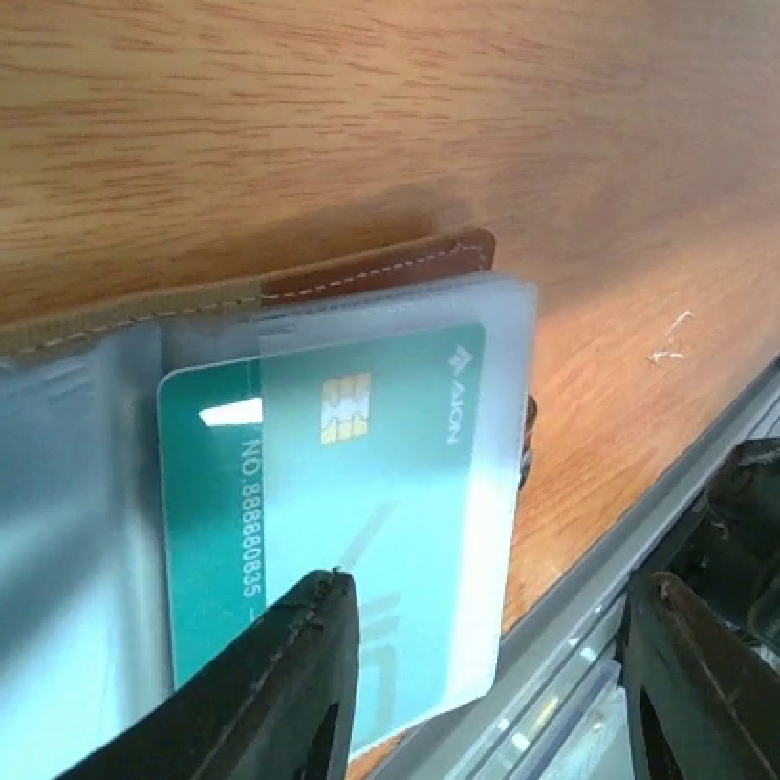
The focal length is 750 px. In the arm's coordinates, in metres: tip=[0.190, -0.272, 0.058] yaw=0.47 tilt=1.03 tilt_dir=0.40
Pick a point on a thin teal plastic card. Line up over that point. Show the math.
Thin teal plastic card: at (325, 457)
Going straight down, the gripper lands at: (289, 512)
Error right in the image ~ 0.007 m
Error up in the image ~ 0.005 m
Image right, in the arm's axes = (cos(yaw), sin(yaw)) = (cos(0.47), sin(0.47)) = (0.892, 0.453)
Image up, in the arm's axes = (-sin(yaw), cos(yaw)) = (-0.453, 0.892)
Move = error right * image right + error up * image up = 0.007 * (0.892, 0.453) + 0.005 * (-0.453, 0.892) = (0.004, 0.008) m
Goal = tip + move = (0.190, -0.272) + (0.004, 0.008) = (0.194, -0.264) m
Length of the move = sqrt(0.004**2 + 0.008**2) = 0.009 m
Lined up before moving (within 0.02 m)? 0.009 < 0.02, so yes
